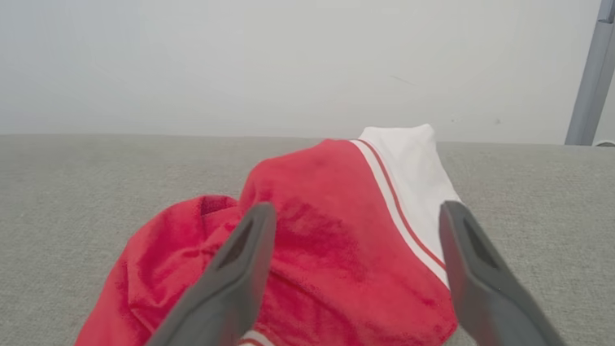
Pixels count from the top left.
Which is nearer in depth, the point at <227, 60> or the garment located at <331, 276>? garment located at <331, 276>
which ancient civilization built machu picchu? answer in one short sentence machu picchu was built by the inca.
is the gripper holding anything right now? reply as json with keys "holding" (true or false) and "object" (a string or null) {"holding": false, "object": null}
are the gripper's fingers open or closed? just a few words open, spread apart
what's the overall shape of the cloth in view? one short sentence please it's an irregular, lumpy heap with soft folds.
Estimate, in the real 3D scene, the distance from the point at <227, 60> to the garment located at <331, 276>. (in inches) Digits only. 16.2
